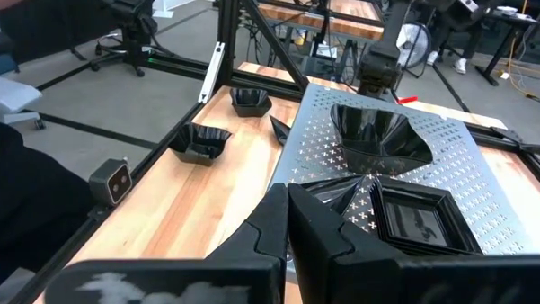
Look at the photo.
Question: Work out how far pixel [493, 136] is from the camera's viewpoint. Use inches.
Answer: Looking through the camera, pixel [493, 136] is about 28.3 in away.

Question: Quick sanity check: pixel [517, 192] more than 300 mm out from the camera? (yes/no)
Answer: Yes.

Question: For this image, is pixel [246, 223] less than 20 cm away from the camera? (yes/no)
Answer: Yes.

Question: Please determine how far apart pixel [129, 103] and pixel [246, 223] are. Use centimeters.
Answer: The direct distance between pixel [129, 103] and pixel [246, 223] works out to 247.7 cm.

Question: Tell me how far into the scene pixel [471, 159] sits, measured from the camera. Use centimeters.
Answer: Relative to the camera, pixel [471, 159] sits at a depth of 34.2 cm.

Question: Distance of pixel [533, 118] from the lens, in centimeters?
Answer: In this image, the depth of pixel [533, 118] is roughly 310.7 cm.

